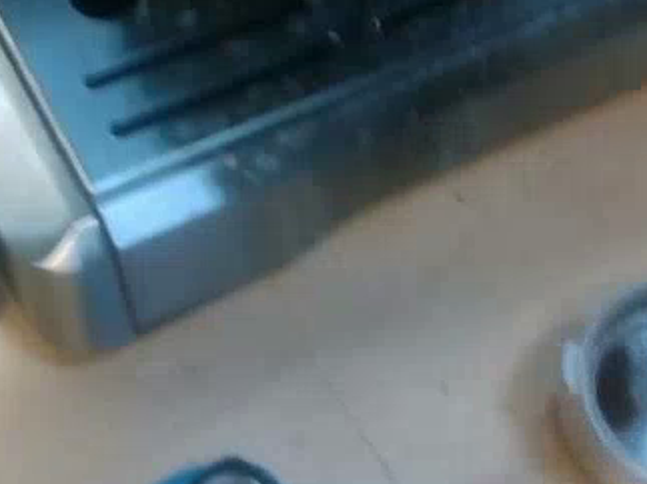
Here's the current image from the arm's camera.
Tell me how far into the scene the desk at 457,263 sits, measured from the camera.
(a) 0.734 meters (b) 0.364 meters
(b)
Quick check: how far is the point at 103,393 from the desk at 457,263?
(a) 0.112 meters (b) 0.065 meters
(a)
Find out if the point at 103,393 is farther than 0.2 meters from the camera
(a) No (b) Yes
(b)
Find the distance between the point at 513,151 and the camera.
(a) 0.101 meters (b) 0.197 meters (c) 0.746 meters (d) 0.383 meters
(d)
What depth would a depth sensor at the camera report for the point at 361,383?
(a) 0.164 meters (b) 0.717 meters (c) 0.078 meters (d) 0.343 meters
(d)
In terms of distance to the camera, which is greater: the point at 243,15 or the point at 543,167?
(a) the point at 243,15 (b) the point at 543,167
(b)
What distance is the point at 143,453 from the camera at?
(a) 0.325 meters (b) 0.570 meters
(a)
